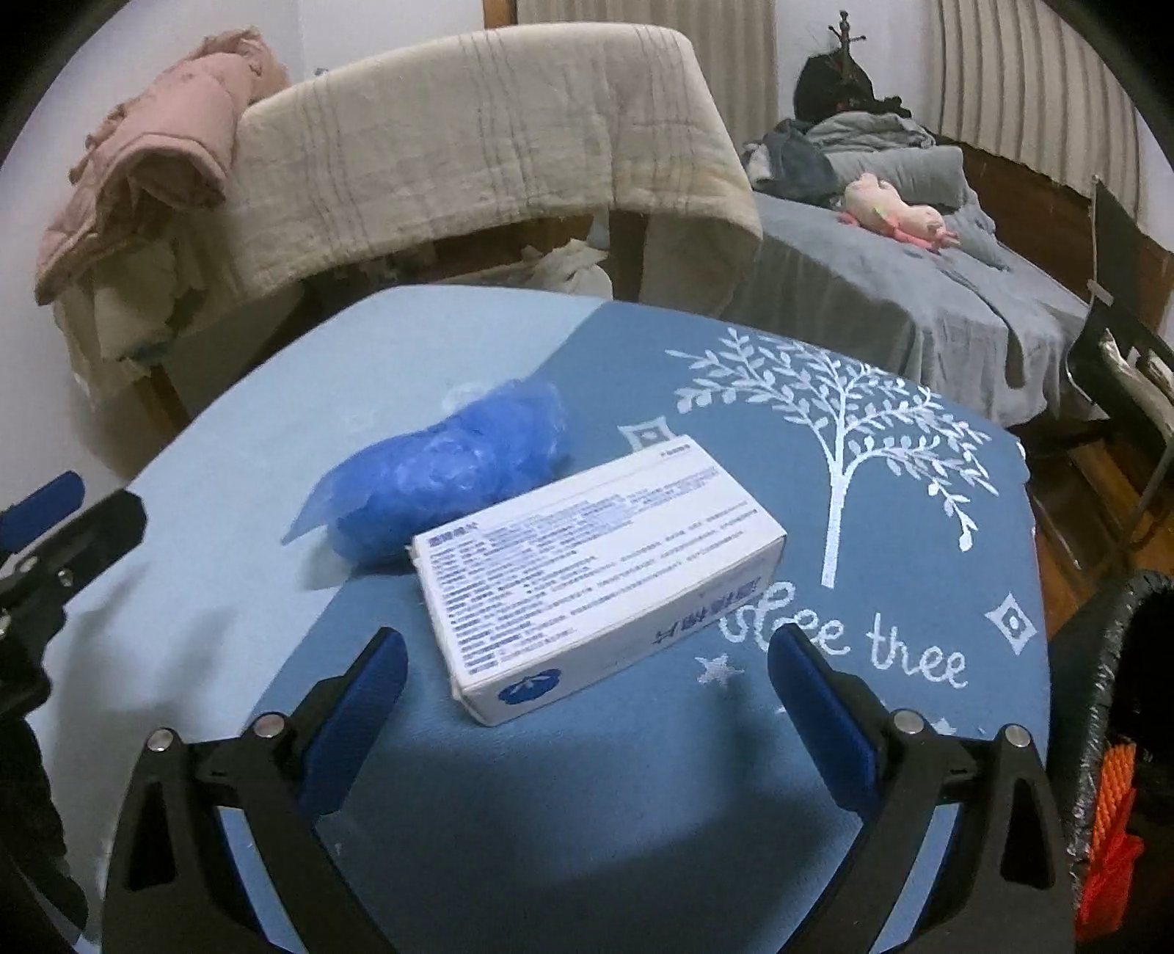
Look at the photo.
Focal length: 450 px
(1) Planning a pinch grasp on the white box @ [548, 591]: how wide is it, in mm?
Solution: 60
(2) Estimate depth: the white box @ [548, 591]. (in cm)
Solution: 11.7
